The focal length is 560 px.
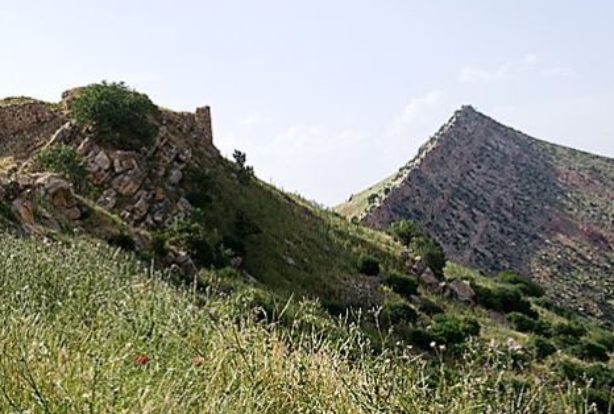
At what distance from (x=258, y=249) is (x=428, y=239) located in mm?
17096

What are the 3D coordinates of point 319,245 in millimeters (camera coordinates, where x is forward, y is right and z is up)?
(24265, 553, -1690)

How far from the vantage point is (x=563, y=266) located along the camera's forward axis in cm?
5122

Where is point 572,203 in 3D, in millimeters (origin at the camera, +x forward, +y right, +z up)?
(66662, 32367, 400)

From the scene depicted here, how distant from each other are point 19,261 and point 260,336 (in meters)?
2.28

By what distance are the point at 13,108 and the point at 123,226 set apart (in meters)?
9.19

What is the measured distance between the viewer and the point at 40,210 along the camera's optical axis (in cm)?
1454

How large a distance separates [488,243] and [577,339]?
3391cm

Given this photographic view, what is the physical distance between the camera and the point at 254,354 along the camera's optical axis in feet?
13.2

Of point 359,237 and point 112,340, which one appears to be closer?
point 112,340

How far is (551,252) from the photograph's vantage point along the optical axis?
53.6 meters

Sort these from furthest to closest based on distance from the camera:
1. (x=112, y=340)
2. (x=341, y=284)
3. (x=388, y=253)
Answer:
(x=388, y=253) > (x=341, y=284) > (x=112, y=340)

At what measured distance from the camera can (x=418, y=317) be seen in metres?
18.6

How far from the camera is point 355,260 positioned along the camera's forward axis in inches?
944

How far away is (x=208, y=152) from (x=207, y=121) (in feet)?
12.2

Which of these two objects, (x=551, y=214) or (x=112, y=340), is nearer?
(x=112, y=340)

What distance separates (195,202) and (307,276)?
5.33 m

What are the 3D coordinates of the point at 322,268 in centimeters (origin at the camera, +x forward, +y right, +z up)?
(2177, 60, -239)

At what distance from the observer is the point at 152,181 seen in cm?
2135

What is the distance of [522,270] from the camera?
4939 cm

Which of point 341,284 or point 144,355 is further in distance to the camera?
point 341,284

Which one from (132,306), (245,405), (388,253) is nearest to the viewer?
(245,405)

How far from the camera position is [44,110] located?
905 inches
